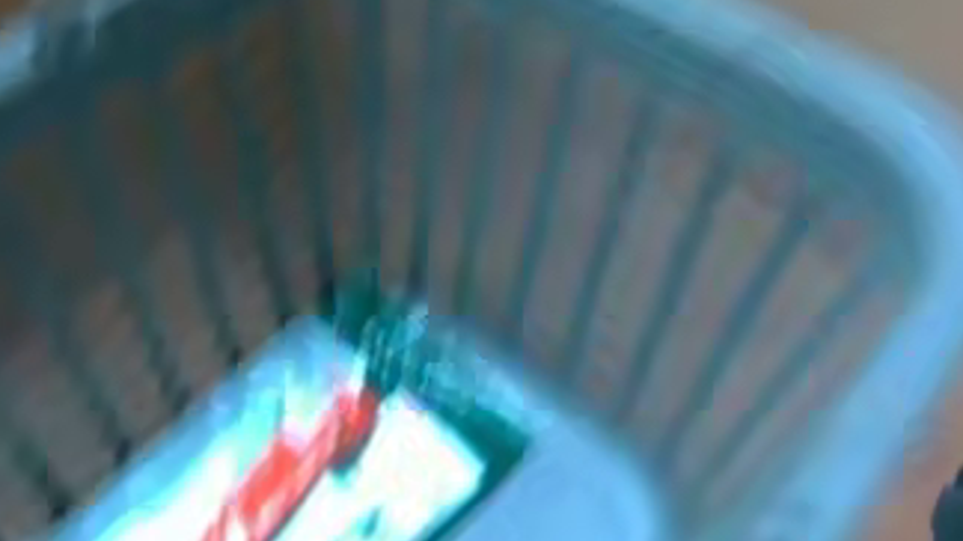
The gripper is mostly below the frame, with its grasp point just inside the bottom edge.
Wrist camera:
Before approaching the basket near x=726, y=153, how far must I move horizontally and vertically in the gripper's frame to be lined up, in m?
0.108 right, 0.072 down
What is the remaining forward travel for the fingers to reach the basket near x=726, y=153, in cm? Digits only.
25.2
